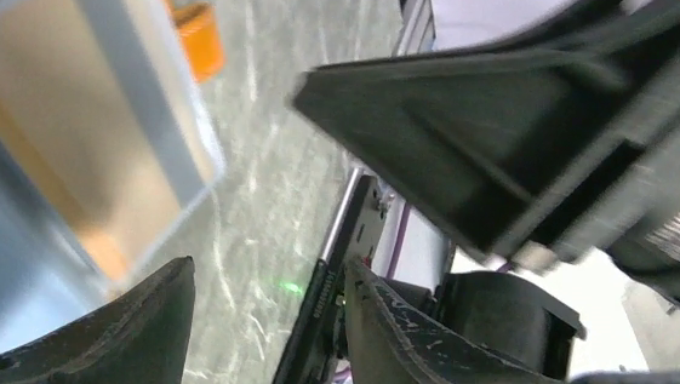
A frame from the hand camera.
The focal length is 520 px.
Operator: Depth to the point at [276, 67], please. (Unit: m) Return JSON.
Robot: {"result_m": 0.257}
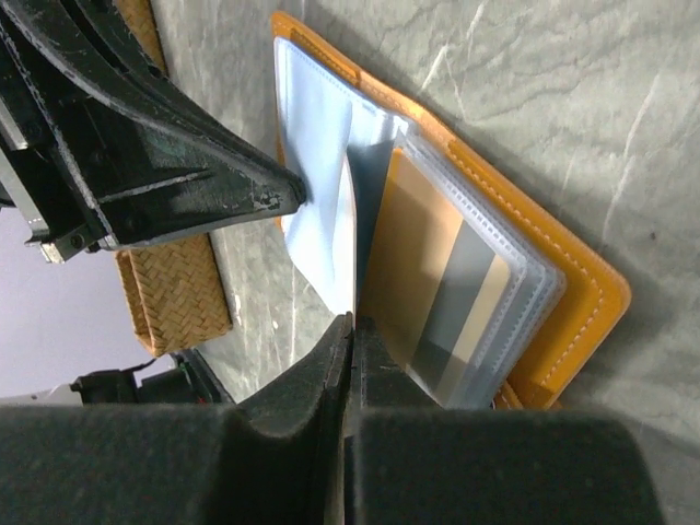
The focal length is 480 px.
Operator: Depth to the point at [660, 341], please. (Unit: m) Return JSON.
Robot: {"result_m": 0.090}
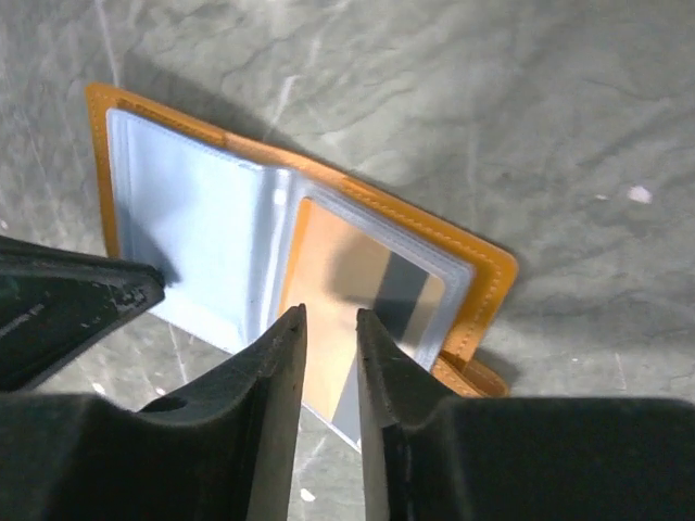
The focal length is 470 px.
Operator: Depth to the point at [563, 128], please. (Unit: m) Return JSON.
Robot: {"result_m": 0.112}
